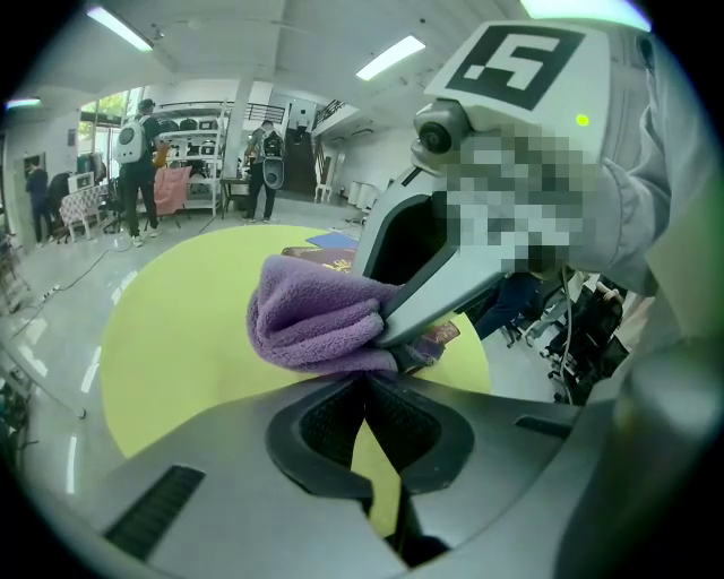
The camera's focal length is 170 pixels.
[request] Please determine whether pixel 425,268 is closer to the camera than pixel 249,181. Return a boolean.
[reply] true
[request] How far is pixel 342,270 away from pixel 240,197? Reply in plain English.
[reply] roughly 153.8 in
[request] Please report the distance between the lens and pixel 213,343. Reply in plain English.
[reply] Depth: 5.2 in.
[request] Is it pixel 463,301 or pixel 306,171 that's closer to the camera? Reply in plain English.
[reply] It looks like pixel 463,301 is nearer.
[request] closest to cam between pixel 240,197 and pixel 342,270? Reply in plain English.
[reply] That would be pixel 342,270.
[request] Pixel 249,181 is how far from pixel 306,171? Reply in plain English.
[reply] Roughly 106.0 in in a straight line.
